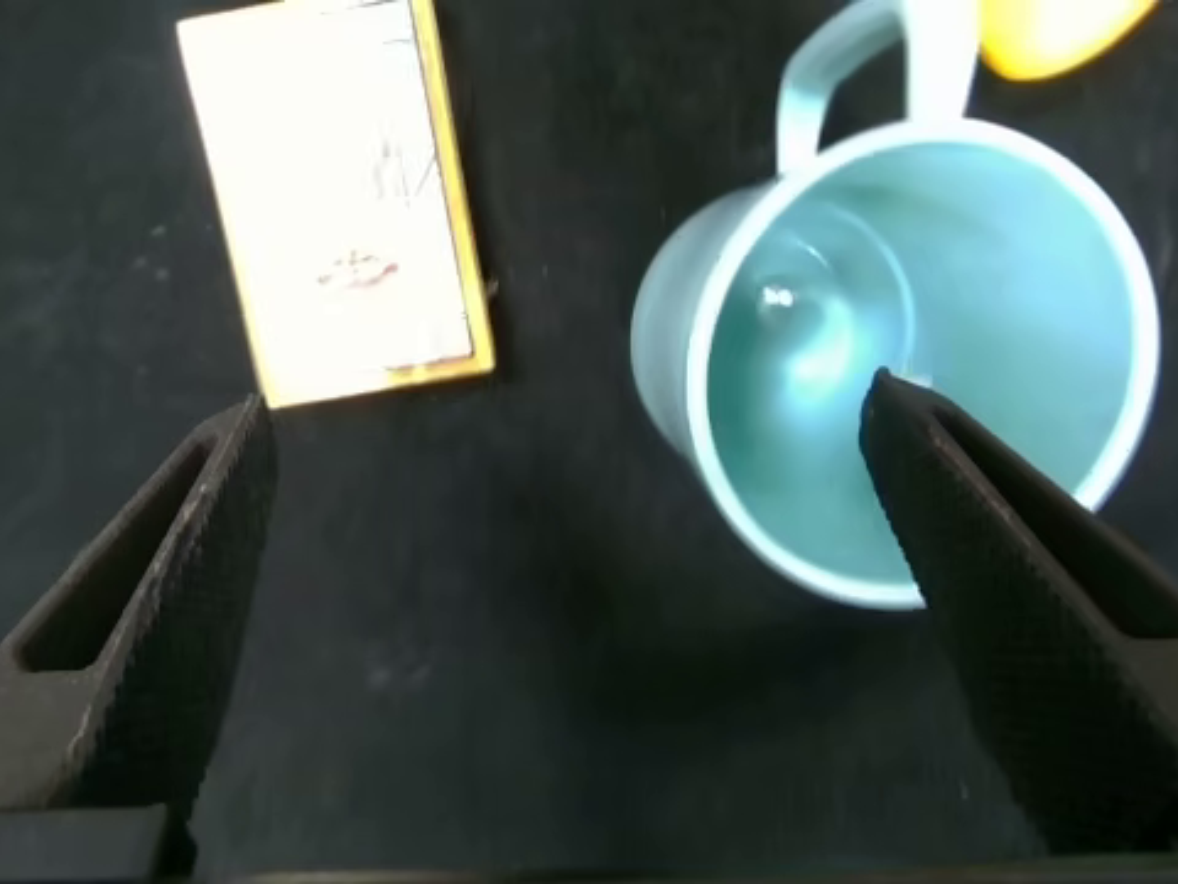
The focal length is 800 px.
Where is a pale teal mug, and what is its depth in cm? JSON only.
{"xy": [931, 254], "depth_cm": 17.6}
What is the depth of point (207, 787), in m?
0.247
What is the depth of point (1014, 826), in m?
0.251
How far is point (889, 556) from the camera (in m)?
0.155
